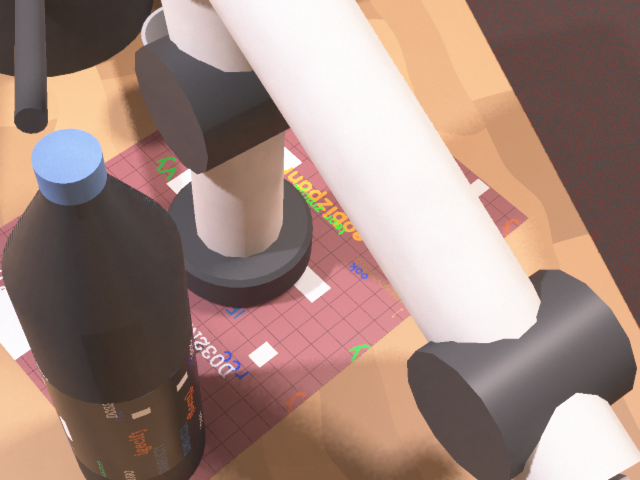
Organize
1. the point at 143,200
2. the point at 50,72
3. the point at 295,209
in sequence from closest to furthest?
1. the point at 143,200
2. the point at 295,209
3. the point at 50,72

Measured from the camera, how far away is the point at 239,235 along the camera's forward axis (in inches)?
28.04

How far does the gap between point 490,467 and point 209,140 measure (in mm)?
241

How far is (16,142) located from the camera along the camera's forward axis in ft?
2.725

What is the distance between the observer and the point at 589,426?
51.5 centimetres

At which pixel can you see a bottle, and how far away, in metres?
[107,315], 0.471 metres

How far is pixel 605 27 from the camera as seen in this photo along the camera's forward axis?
2056 millimetres

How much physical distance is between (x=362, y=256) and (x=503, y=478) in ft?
0.940

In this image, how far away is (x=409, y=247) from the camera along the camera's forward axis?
519 mm

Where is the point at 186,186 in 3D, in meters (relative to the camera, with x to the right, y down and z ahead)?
(-0.102, -0.041, 0.770)

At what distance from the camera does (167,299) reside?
49.1 cm

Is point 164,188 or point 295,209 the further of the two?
point 164,188

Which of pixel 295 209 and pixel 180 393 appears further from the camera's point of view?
pixel 295 209

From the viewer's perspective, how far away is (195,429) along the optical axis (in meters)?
0.637

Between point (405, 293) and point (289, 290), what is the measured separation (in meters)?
0.238

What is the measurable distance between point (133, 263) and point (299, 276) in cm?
30.1

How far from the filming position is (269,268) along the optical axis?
28.79 inches

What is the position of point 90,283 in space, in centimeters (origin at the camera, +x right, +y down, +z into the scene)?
(-10.5, 2.0, 46.1)
